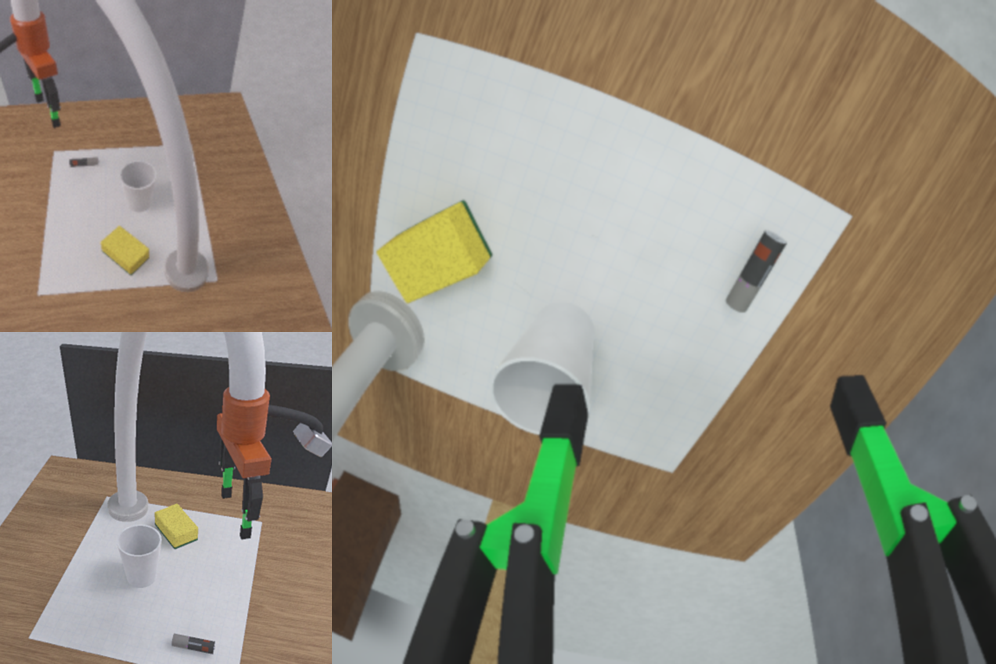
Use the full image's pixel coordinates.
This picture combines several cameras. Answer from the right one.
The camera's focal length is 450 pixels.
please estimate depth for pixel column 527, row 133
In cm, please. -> 31.1 cm
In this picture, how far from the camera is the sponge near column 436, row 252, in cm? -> 32.8 cm
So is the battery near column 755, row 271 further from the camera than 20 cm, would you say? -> yes
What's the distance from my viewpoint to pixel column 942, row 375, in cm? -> 56.0 cm
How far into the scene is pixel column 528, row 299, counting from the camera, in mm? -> 394 mm
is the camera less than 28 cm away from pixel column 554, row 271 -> no
